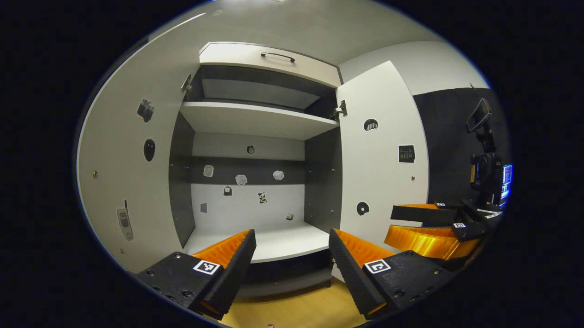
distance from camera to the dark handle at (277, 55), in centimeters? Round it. Approximately 12 centimeters.
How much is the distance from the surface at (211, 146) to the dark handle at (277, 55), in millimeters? Approximately 159 millimeters.
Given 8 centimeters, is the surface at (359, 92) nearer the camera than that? No.
